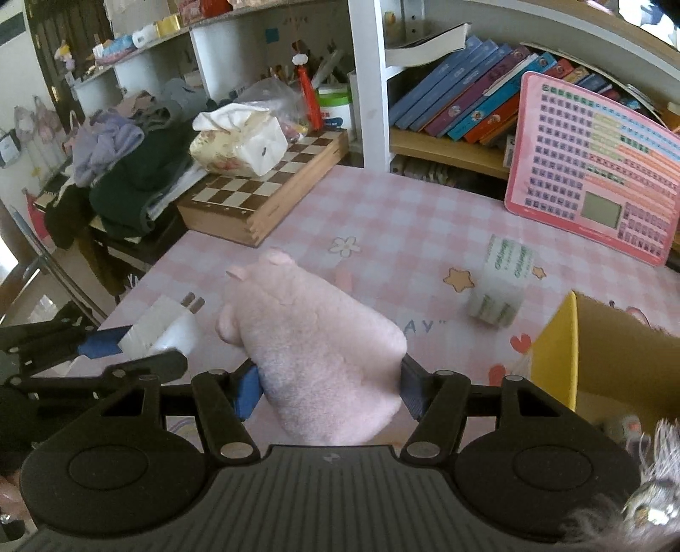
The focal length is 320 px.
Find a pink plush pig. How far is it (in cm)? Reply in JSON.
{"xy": [314, 344], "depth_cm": 11.4}
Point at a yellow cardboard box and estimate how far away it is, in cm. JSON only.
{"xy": [552, 352], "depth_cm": 17.2}
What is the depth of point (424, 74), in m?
0.432
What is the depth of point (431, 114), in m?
0.464
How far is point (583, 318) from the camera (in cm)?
17.1
